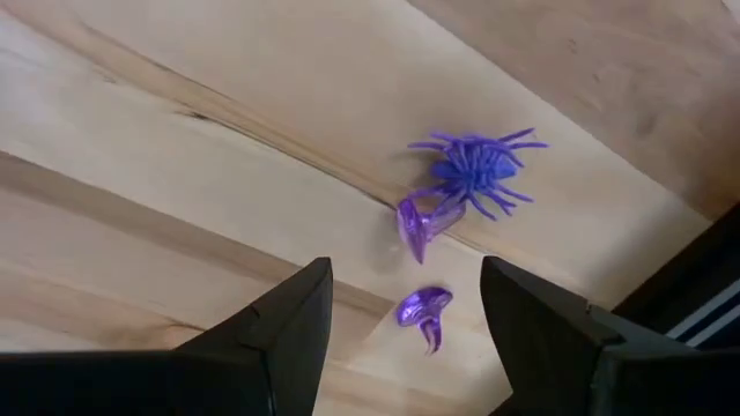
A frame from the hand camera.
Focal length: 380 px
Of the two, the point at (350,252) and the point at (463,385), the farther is the point at (463,385).
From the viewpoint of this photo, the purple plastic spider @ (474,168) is 4.5 inches away.
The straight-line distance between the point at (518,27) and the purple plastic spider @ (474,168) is 1.6 inches.
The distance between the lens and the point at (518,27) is 3.8 inches.
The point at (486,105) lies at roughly 4.2 inches from the camera.
